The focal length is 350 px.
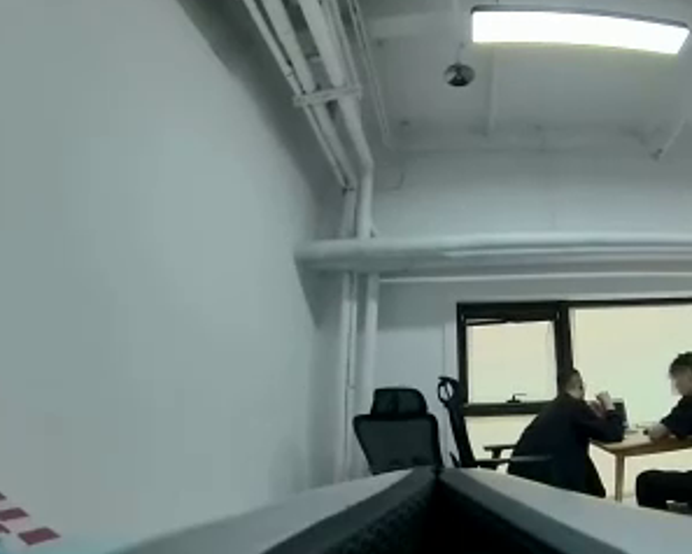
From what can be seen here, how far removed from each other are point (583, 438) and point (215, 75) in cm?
270.7

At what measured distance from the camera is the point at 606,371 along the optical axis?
2.236 meters

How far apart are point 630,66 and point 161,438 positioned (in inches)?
136.76

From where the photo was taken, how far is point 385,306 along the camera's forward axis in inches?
105.08

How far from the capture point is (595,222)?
2225 millimetres

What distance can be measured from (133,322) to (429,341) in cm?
190.6

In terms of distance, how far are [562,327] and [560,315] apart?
9.8cm

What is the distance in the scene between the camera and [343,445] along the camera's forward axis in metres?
2.262

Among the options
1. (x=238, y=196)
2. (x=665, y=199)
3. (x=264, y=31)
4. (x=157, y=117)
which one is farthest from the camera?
(x=665, y=199)

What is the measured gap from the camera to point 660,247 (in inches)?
69.97

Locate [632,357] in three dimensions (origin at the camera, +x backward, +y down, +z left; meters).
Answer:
(-2.203, 0.637, -2.295)

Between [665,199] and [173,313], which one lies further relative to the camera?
[665,199]

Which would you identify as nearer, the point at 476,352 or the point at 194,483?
the point at 194,483

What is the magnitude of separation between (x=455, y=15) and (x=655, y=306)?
2732mm

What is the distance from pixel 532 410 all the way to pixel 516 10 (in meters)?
2.635

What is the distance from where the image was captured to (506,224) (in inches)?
94.80

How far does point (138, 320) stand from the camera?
125.3 centimetres

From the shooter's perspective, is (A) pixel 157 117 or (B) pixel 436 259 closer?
(A) pixel 157 117

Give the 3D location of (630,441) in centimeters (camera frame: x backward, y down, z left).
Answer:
(-139.4, 90.2, -151.6)

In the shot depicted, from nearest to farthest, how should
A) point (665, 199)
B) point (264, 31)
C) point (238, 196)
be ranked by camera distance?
1. point (264, 31)
2. point (238, 196)
3. point (665, 199)

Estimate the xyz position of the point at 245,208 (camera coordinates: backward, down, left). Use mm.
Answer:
(-1951, -373, 549)

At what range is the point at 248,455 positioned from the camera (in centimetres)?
178.5

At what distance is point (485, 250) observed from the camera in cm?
212.4
